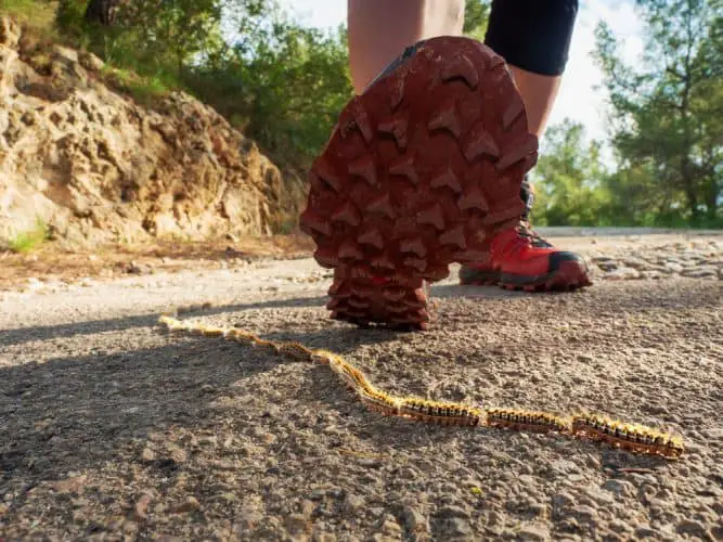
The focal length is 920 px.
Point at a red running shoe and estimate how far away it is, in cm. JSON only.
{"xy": [417, 178], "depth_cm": 48.5}
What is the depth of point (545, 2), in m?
0.707
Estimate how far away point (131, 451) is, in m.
0.404
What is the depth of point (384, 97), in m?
0.481
